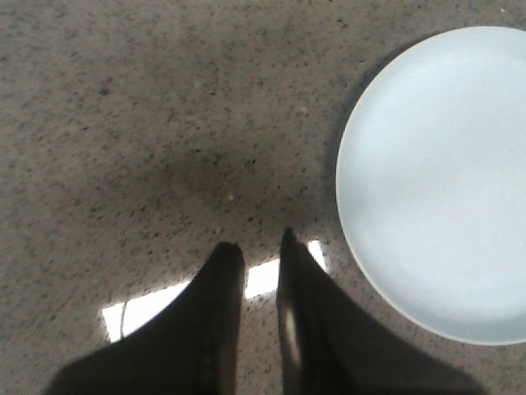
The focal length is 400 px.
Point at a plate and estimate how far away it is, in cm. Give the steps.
Location: (431, 166)
Edge pixels: (431, 38), (431, 331)
Apparent size = 331 - 38 = 293 px
Physical size ~ 16.3 cm
Depth = focal length * physical size / apparent size = 400 * 16.3 / 293 = 22.3 cm
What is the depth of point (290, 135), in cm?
24.2
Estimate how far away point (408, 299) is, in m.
0.232
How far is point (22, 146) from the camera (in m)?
0.230
